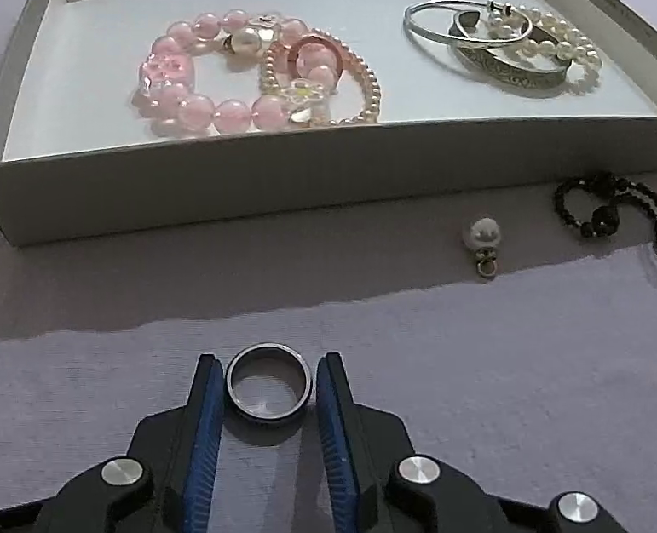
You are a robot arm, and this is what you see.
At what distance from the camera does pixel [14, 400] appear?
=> Approximately 0.113 m
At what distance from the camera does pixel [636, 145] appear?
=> Approximately 0.182 m
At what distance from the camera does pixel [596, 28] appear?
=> Approximately 0.278 m
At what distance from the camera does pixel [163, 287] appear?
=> Approximately 0.141 m
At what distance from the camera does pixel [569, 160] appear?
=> Approximately 0.178 m
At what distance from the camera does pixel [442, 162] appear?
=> Approximately 0.160 m
